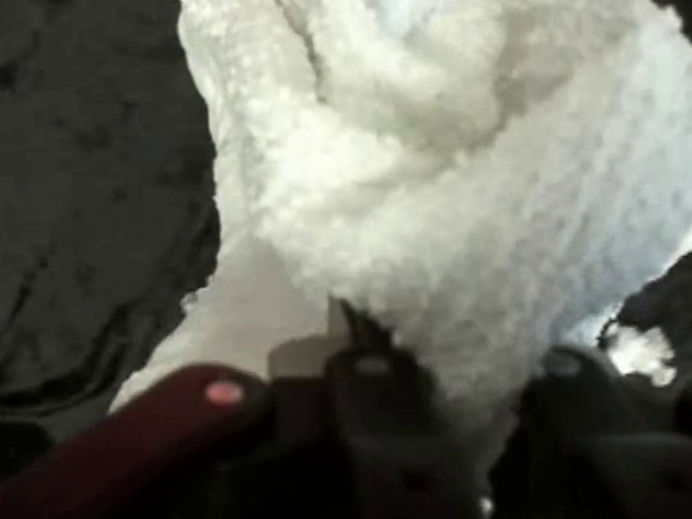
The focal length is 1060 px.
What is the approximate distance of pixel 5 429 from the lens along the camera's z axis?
0.492 metres

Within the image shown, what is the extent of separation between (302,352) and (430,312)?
1.8 centimetres

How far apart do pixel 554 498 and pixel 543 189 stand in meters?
0.039

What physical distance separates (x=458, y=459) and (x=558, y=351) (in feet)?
0.128

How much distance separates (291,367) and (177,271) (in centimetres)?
35.7

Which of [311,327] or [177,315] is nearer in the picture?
[311,327]

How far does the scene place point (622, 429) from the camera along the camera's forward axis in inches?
4.71

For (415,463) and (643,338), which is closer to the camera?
(415,463)

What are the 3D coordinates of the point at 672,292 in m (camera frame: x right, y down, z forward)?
(0.146, 0.014, 0.502)

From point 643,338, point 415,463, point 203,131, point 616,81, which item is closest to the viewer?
point 415,463

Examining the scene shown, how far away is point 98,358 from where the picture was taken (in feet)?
1.621

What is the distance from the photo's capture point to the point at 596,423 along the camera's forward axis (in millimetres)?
122

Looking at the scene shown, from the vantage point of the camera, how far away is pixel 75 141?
46.2 cm

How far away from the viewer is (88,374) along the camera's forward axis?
0.496m

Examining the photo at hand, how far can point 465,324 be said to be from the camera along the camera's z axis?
0.141 m

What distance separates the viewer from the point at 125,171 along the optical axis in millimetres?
468

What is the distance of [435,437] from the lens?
0.359 ft

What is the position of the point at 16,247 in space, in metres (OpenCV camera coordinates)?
(-0.153, -0.005, 0.476)

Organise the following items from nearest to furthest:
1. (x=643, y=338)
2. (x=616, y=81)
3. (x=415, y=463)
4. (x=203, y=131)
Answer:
1. (x=415, y=463)
2. (x=616, y=81)
3. (x=203, y=131)
4. (x=643, y=338)

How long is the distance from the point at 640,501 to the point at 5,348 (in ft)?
1.418

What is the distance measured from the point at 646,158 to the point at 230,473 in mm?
67

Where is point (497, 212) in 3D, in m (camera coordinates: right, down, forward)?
(0.020, -0.006, 0.142)

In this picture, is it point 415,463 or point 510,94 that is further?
point 510,94
